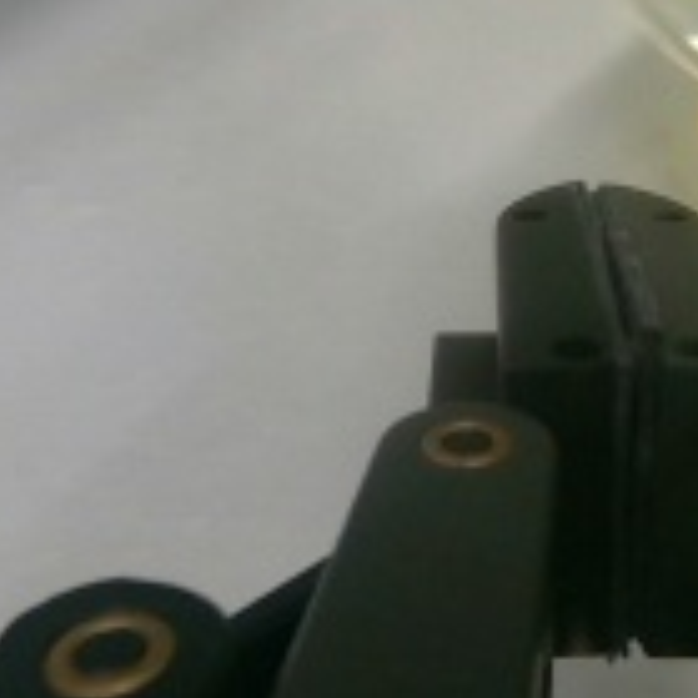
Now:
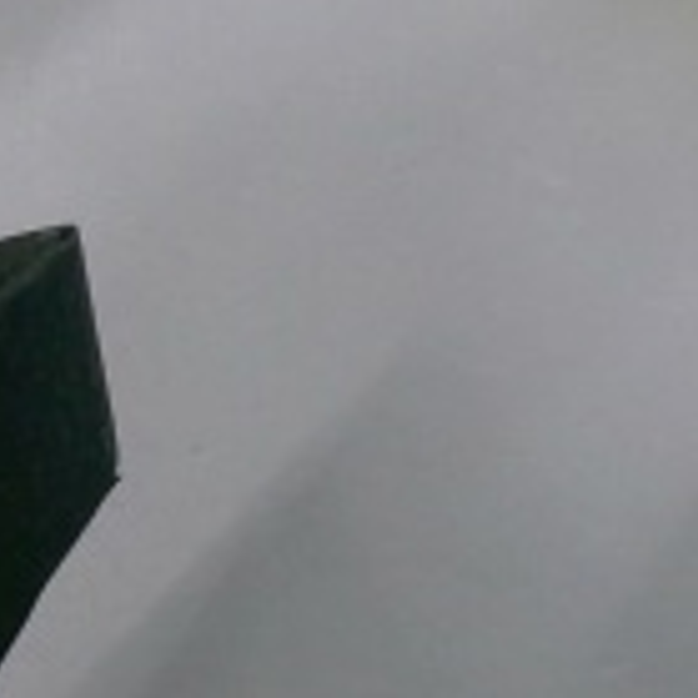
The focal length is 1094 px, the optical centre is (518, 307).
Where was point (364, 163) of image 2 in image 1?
[621, 128]
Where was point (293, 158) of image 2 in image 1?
[552, 115]
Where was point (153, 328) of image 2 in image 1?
[421, 266]
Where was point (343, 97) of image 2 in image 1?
[600, 62]
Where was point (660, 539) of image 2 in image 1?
out of view
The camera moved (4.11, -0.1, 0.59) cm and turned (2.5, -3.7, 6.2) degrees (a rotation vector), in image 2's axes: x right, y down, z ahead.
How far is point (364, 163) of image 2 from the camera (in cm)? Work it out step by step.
In image 1: (621, 128)
Lens distortion: small
Corrected for the turn = (621, 128) rotated by (-2.5, 3.7, -6.2) degrees = (674, 162)
Shift in x = 674 − 364 = 310 px
Pixels from centre = 674 − 518 = 156 px
Depth = (focal length × move right − pixels from centre × move ahead) ÷ shift = (1094 × 4.11 − 156 × 0.59) ÷ 310 = (4496.34 − 92.04) ÷ 310 = 4404.3 ÷ 310 = 14.2 cm
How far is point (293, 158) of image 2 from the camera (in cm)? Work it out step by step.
In image 1: (552, 115)
Lens distortion: small
Corrected for the turn = (552, 115) rotated by (-2.5, 3.7, -6.2) degrees = (604, 157)
Shift in x = 604 − 293 = 311 px
Pixels from centre = 604 − 518 = 86 px
Depth = (focal length × move right − pixels from centre × move ahead) ÷ shift = (1094 × 4.11 − 86 × 0.59) ÷ 311 = (4496.34 − 50.74) ÷ 311 = 4445.6 ÷ 311 = 14.3 cm
